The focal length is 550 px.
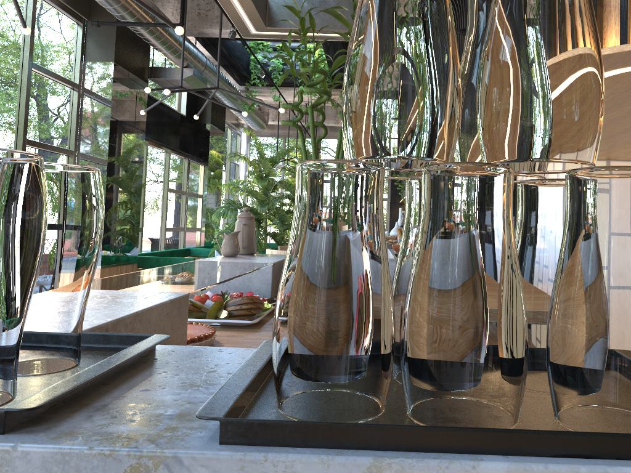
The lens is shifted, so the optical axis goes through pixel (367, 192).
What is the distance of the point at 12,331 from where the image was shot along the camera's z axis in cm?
44

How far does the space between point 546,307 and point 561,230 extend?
0.08 meters

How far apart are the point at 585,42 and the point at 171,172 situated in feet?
33.5

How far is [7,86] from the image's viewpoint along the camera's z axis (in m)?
5.45

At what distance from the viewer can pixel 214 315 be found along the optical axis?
1.63 meters

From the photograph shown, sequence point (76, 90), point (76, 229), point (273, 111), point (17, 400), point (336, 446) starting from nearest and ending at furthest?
point (336, 446), point (17, 400), point (76, 229), point (76, 90), point (273, 111)

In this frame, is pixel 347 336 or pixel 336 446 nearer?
pixel 336 446

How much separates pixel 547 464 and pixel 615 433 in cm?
5

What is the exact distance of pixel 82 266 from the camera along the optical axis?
1.81 ft

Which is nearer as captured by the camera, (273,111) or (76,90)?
(76,90)

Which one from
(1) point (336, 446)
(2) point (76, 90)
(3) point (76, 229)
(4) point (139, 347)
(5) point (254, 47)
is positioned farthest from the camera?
(5) point (254, 47)

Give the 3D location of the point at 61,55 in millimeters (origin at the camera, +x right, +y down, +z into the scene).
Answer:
(-3564, -1597, 6372)

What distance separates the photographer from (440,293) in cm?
42

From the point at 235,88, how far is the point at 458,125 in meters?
9.92

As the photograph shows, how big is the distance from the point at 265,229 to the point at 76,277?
1055 centimetres

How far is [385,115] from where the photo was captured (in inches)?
17.1

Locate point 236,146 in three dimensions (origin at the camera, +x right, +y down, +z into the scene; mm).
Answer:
(-3474, -1219, 14525)

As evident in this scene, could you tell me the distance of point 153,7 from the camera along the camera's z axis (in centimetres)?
618

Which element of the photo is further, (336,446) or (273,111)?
(273,111)

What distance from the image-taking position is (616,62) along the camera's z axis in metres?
2.13

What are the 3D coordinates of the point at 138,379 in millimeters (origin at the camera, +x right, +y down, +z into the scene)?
(-222, 182, 531)

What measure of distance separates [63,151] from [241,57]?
12.7ft

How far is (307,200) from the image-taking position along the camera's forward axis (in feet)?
1.47
